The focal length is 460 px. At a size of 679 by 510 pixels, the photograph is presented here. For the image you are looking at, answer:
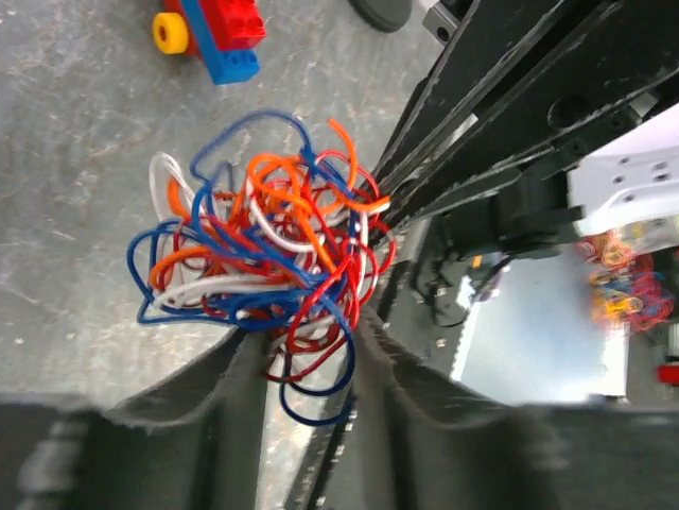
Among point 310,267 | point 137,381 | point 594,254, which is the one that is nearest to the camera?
point 310,267

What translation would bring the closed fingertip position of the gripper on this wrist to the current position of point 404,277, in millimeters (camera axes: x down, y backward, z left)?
(4, -335, -78)

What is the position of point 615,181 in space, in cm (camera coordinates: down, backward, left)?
(-6.4, -40.8, -24.0)

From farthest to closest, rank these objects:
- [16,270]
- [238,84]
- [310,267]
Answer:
[238,84] > [16,270] > [310,267]

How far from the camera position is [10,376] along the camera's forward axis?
0.24m

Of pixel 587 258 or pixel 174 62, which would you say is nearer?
pixel 174 62

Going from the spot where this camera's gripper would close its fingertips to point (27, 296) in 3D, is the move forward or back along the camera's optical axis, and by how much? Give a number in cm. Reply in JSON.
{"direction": "forward", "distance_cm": 10.2}

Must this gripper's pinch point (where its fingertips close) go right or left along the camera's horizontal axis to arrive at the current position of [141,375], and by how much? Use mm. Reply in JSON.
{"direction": "left", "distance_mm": 118}

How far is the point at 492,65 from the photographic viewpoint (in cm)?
12.1

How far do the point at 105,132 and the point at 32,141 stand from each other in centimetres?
4.5

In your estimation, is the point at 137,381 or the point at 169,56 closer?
the point at 137,381

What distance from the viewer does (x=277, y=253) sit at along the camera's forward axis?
11.5cm

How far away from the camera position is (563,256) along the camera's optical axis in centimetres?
76.6

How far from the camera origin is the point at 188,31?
327mm

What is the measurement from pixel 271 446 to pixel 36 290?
7.76 inches

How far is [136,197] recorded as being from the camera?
11.95 inches

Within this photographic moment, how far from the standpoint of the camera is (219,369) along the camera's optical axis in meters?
0.09

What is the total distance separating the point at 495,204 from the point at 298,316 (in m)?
0.41

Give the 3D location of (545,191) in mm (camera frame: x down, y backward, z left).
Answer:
(-59, -434, -191)

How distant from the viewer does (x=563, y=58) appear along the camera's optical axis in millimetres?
112

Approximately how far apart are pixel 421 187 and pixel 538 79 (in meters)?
0.04

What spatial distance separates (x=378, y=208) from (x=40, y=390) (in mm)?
231

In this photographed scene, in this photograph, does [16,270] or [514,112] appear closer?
[514,112]

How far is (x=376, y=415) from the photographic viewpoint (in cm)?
7.7

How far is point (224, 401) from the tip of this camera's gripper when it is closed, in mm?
75

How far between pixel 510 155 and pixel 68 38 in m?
0.30

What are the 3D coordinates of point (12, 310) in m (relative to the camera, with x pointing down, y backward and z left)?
(0.031, -0.244, 0.183)
